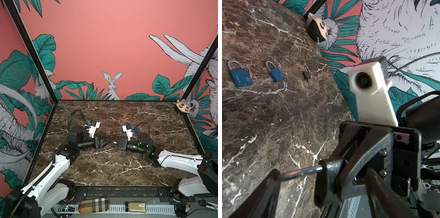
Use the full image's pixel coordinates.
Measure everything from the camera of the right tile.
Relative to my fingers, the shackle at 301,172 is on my left.
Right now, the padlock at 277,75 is 33.3 cm from the gripper tips.
